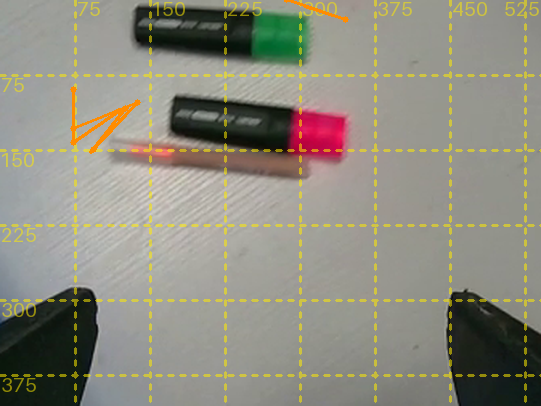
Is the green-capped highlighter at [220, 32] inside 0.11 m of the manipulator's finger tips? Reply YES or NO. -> NO.
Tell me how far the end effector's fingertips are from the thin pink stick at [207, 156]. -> Around 0.238 m, I'd say.
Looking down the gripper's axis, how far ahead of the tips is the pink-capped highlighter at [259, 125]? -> The pink-capped highlighter at [259, 125] is 0.201 m ahead.
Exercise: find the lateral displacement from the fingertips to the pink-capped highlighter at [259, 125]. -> My estimate is 0.015 m left.
